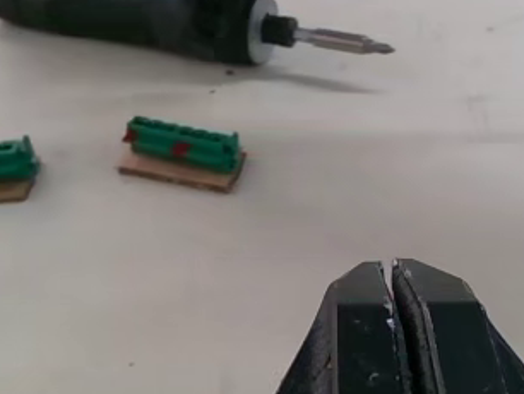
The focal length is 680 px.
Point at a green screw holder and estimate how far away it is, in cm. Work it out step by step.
Pixel: (199, 148)
Edge pixels: (126, 134), (241, 155)
Size in the image = √((241 − 126)² + (155 − 134)²) = 117 px
Physical size ≈ 4.8 cm
Distance = focal length × physical size ÷ size in the image = 680 × 4.8 ÷ 117 = 27.9 cm
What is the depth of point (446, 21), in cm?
38.4
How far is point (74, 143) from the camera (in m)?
0.291
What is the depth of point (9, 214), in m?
0.258
